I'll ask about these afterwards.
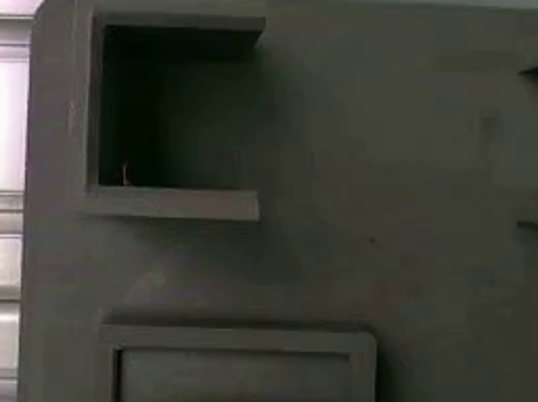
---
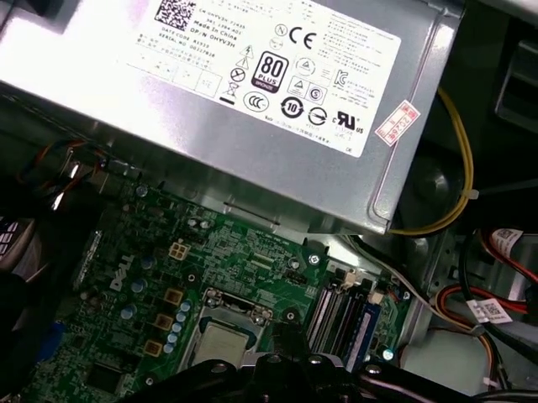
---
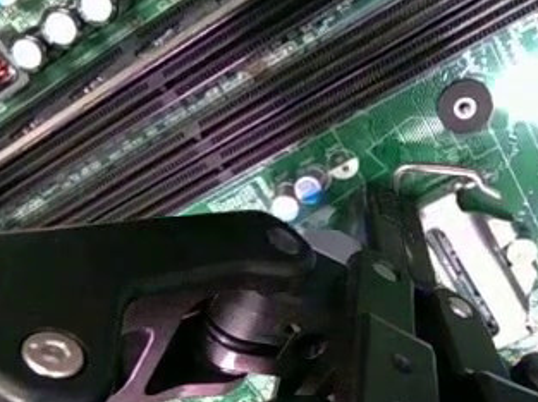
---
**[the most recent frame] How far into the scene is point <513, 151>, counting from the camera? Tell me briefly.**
The distance from the camera to point <513, 151> is 151 mm.

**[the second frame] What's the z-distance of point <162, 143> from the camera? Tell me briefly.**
The camera is separated from point <162, 143> by 100 mm.

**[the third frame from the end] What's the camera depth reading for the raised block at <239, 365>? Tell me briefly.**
From where the picture was taken, the raised block at <239, 365> is about 174 mm away.

